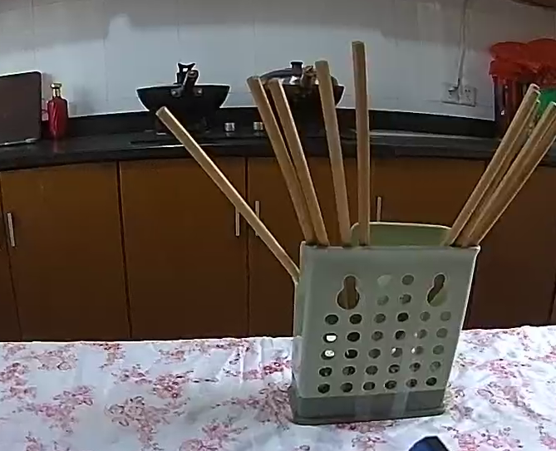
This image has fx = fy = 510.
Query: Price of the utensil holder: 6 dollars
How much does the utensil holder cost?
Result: The utensil holder costs 6 dollars.
Query: Where along the depth axis is the spot at (0, 302), counting from the camera? Report lengths in meters.
Result: About 1.46m
Query: Estimate how far from the lens the spot at (237, 334) is. Report lengths in meters.
Result: About 1.61m
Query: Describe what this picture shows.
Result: A pale green holder with wooden chopsticks stands on a cloth-covered surface in a kitchen, with brown cabinets and cookware on a dark counter behind it.
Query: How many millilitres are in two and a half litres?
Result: 2,500 millilitres
Query: checking depth order, the wok at (184, 97) or the pale green perforated utensil holder at (384, 336) nearer the camera?
Result: The pale green perforated utensil holder
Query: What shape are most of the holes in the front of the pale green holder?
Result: Most of the holes are round.
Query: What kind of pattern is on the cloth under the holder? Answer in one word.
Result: Floral
Query: How far into the scene is the spot at (442, 208), counting from the camera? Report lengths in meters.
Result: About 1.61m
